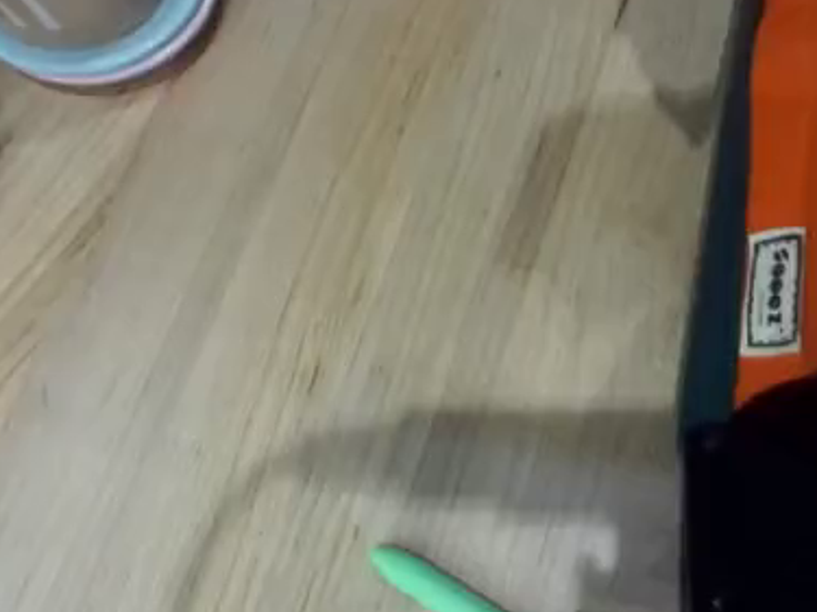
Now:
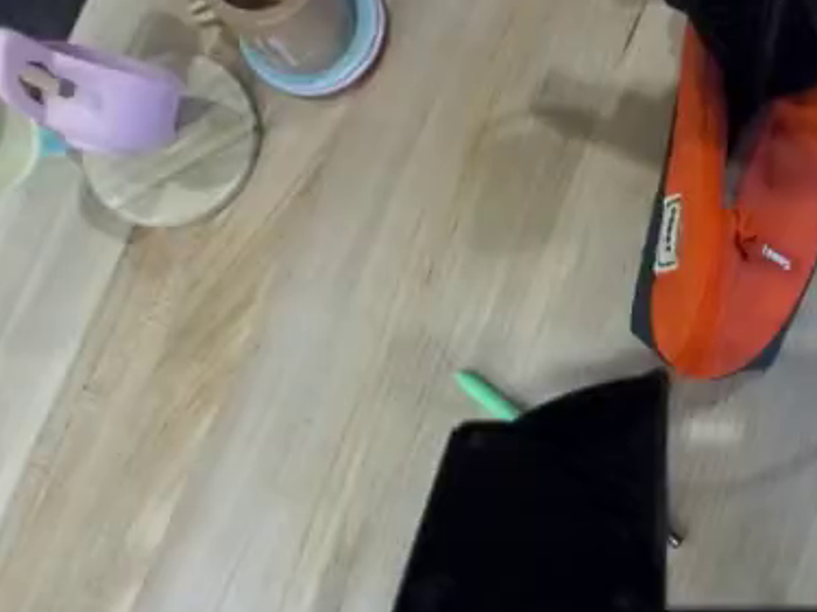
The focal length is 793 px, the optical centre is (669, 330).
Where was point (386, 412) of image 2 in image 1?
out of view
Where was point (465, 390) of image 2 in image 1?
[388, 582]
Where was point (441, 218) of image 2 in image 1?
[330, 284]
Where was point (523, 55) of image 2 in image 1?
[459, 24]
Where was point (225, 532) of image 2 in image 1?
out of view
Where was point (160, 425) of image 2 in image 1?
out of view
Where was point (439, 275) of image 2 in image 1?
[330, 381]
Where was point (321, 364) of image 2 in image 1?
[108, 559]
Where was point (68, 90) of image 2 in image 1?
out of view
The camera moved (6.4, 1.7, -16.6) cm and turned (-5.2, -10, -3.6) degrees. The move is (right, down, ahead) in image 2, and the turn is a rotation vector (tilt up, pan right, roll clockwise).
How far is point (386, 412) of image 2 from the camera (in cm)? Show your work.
In image 1: out of view, so can't triangulate
Depth by eye ≈ 42.5 cm
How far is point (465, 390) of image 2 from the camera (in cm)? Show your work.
In image 1: (388, 582)
Lens distortion: small
Without the rotation = (388, 582) rotated by (5.2, 10, 3.6) degrees = (529, 483)
Disparity in y = 483 - 390 = 93 px
Pixels from centre = 483 - 330 = 153 px
Depth = (focal length · move down - pixels from centre · move ahead) / disparity = (793 · 1.7 - 153 · (-16.6)) / 93 = (1348.1 - (-2539.8)) / 93 = 3887.9 / 93 = 41.8 cm
